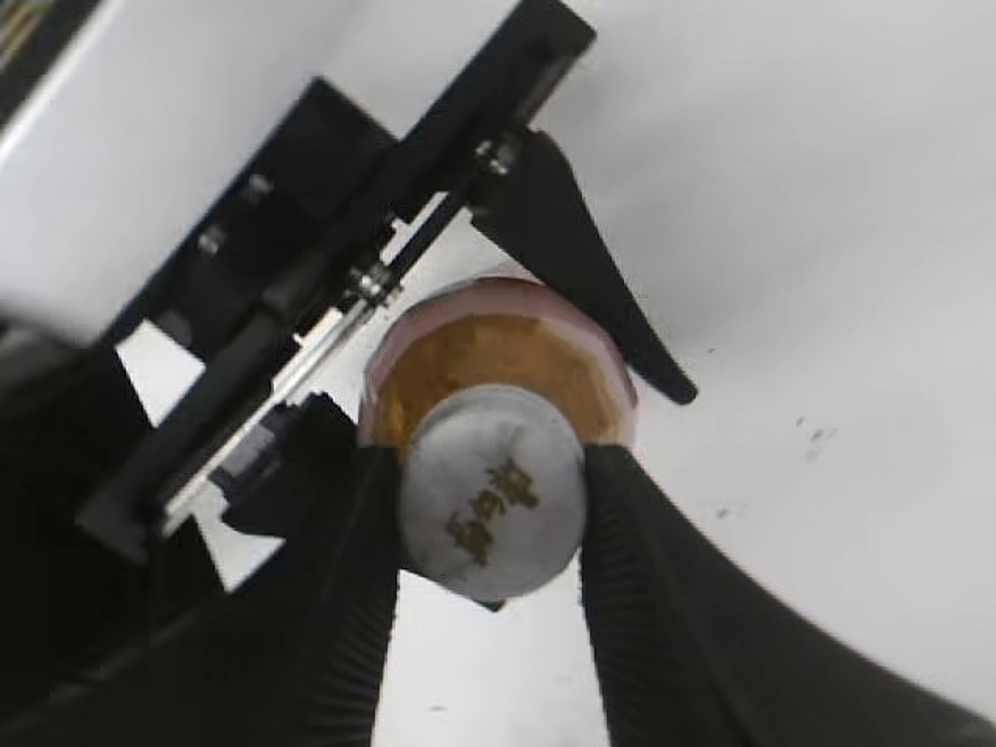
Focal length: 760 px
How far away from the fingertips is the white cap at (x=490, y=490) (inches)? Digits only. 0.7
